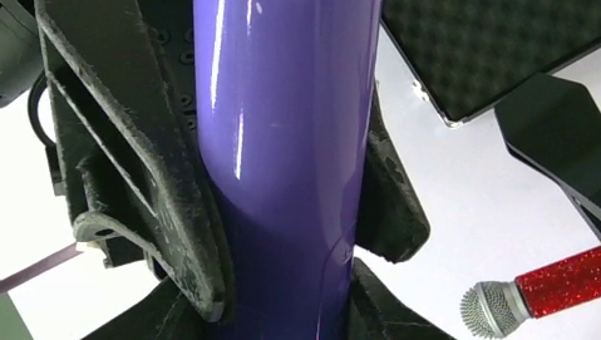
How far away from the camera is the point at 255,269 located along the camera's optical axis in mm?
103

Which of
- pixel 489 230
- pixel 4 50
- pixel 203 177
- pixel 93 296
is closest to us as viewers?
pixel 203 177

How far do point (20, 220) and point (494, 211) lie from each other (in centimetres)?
70.9

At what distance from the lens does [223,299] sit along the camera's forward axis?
99 mm

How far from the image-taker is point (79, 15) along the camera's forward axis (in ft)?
0.41

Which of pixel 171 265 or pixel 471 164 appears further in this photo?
pixel 471 164

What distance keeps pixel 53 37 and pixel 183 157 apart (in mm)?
46

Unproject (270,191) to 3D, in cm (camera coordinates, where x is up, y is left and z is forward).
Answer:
(-0.4, 0.5, 9.6)

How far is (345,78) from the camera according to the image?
3.65 inches

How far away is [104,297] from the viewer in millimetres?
827

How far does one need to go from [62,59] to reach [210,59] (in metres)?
0.06

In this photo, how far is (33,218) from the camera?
32.90 inches

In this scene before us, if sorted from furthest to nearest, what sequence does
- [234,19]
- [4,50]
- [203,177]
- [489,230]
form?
[489,230] → [4,50] → [203,177] → [234,19]

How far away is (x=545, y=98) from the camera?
22.4 cm

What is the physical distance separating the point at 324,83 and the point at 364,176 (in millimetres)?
32

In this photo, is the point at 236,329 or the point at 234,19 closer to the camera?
the point at 234,19

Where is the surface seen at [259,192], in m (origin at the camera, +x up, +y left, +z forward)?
(-0.004, 0.008, 0.097)

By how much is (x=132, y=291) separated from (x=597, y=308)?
0.63m

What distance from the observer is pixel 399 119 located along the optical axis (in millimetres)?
695

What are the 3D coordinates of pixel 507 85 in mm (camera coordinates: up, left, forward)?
(92, -227, 613)

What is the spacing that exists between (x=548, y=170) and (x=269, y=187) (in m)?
0.16

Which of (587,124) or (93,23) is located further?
(587,124)

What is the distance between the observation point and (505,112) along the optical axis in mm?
230
